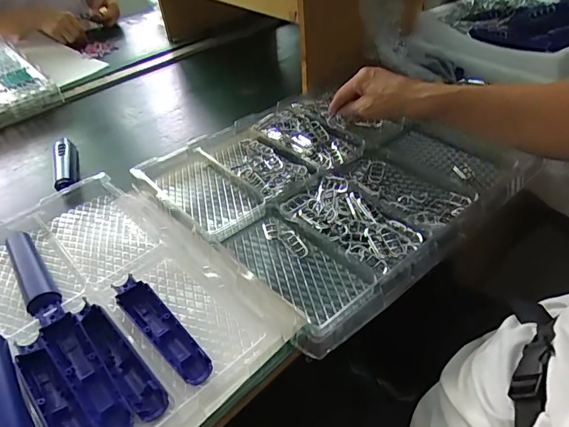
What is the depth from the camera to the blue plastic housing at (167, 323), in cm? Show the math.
Opposite edges: (123, 284), (207, 379)
Physical span across the line of sight ≈ 13.8 cm
Span in pixels = √((207 - 123)² + (379 - 284)²) = 127 px
Focal length ≈ 440 px
Depth = focal length · physical span / span in pixels = 440 · 13.8 / 127 = 47.8 cm
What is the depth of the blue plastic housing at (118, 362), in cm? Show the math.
Opposite edges: (81, 310), (160, 416)
Physical span across the line of sight ≈ 13.6 cm
Span in pixels = √((160 - 81)² + (416 - 310)²) = 132 px
Depth = focal length · physical span / span in pixels = 440 · 13.6 / 132 = 45.3 cm
